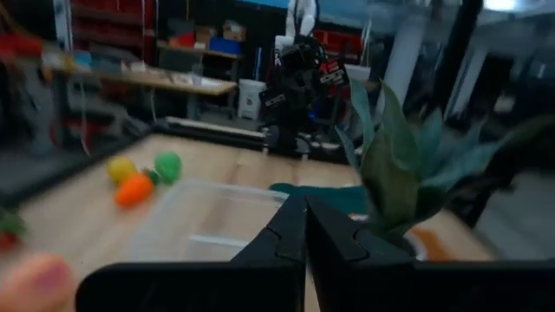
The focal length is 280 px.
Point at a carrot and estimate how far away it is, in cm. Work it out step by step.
Location: (135, 190)
Opposite edges: (116, 201), (150, 180)
Size in pixels = √((150 − 116)² + (201 − 180)²) = 40 px
True size ≈ 5.9 cm
Distance = focal length × true size ÷ size in pixels = 280 × 5.9 ÷ 40 = 41.3 cm
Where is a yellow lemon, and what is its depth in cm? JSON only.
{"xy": [122, 169], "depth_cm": 47.8}
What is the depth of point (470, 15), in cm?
62.9
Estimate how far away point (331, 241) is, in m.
0.069
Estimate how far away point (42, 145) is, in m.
2.522
